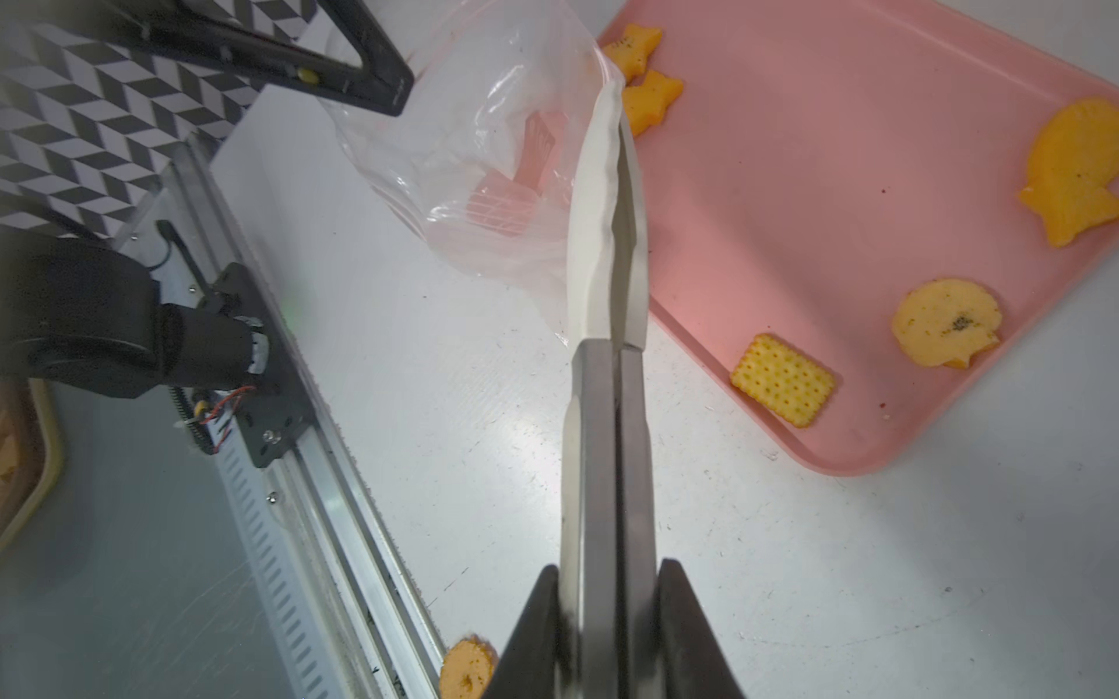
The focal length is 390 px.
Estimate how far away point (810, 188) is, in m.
0.231
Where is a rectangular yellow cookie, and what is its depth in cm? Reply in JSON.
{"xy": [778, 377], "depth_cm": 21.2}
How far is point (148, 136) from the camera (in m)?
0.443
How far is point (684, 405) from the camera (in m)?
0.235
